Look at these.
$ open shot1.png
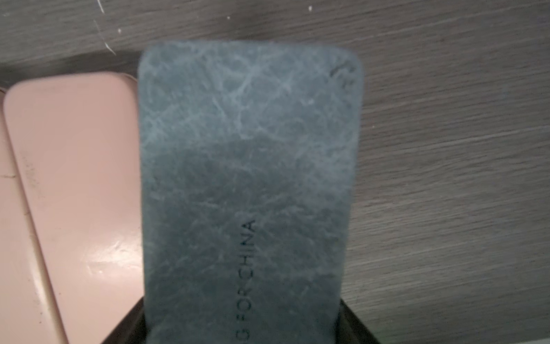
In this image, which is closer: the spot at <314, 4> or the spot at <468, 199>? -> spot at <314, 4>
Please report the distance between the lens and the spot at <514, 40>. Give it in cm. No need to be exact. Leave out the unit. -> 15
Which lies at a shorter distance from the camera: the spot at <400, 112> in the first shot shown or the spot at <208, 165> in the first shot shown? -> spot at <208, 165> in the first shot shown
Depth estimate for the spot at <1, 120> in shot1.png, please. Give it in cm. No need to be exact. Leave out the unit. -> 10
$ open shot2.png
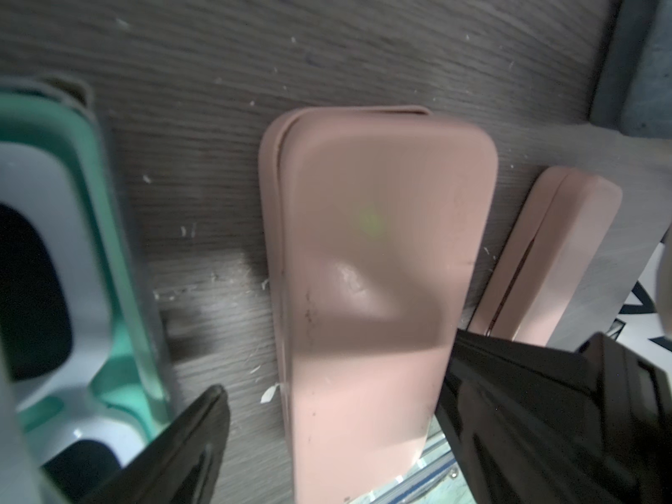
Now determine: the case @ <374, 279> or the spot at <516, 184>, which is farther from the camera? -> spot at <516, 184>
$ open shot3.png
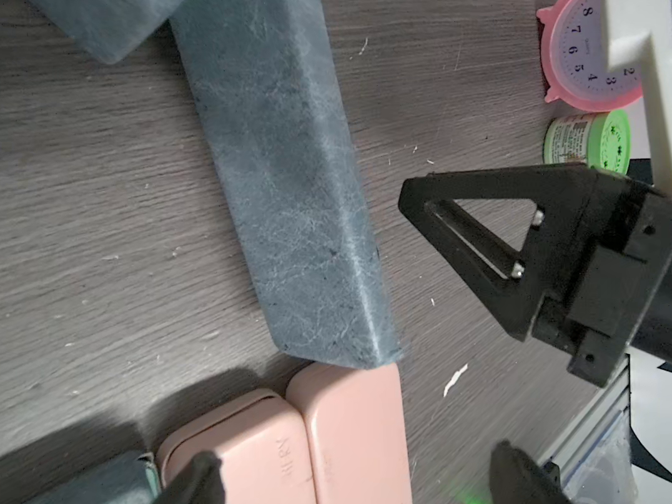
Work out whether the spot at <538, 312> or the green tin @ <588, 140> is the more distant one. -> green tin @ <588, 140>
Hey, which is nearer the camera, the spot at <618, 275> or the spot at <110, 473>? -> spot at <618, 275>
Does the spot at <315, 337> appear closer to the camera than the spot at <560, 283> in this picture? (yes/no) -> no
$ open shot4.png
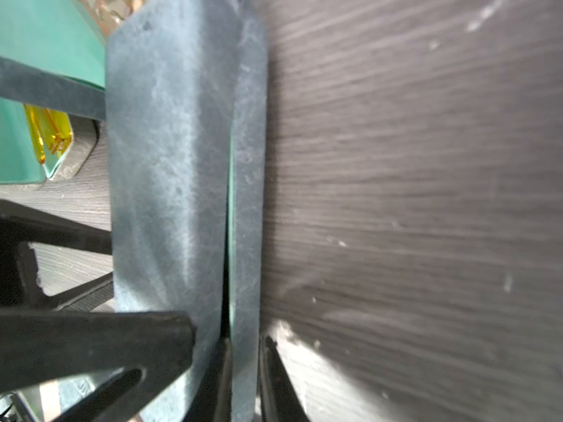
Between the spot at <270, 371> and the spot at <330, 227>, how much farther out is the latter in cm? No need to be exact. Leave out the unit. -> 2
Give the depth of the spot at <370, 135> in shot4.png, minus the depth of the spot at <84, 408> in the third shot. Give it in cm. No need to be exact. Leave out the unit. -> -10
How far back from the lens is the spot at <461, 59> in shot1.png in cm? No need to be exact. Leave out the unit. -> 15
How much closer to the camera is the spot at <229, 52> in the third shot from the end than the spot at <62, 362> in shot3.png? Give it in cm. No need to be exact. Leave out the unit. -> 11
